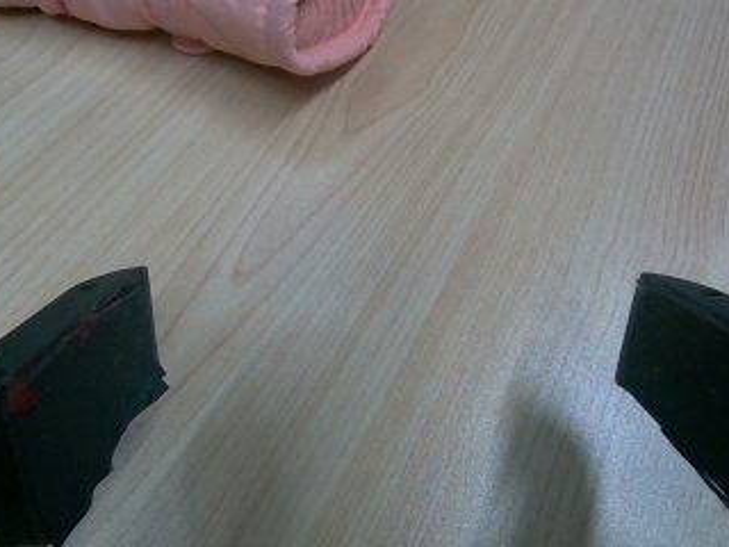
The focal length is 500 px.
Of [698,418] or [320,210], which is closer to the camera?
[698,418]

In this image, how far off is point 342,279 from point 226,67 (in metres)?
0.095

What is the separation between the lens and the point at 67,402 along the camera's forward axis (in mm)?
65

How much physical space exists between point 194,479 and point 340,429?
32mm

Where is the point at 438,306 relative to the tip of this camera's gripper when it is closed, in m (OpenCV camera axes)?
(0.014, 0.001, 0.010)

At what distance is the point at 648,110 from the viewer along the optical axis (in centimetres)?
16.3

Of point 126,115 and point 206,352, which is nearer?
point 206,352

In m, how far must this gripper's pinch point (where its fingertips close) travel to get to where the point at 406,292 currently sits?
0.014

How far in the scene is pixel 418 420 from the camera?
10.9cm

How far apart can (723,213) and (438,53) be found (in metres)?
0.102

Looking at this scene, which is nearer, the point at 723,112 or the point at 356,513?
the point at 356,513

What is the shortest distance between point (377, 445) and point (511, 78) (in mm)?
130

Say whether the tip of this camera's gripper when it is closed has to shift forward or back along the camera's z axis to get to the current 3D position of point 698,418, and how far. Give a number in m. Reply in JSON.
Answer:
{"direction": "back", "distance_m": 0.038}

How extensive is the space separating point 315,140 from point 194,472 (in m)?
0.100

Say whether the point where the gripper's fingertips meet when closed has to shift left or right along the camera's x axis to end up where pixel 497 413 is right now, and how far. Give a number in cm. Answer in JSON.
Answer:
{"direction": "right", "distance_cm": 2.5}

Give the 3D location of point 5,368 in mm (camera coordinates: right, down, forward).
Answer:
(-43, 11, 57)

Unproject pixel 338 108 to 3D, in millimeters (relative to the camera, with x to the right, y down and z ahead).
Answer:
(-9, -54, 160)

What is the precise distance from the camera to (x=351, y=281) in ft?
0.416

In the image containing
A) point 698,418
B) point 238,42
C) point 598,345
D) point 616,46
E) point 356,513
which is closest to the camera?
point 698,418

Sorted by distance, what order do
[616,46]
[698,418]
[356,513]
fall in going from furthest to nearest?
[616,46] > [356,513] > [698,418]

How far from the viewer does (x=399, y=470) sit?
0.340ft

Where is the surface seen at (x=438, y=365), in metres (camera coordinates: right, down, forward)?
(0.017, 0.021, 0.116)

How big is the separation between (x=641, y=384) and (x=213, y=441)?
8.5cm

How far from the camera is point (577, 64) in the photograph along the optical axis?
0.174m

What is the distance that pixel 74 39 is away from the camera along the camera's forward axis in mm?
178

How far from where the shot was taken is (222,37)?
0.496ft

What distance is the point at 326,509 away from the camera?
9.9 cm
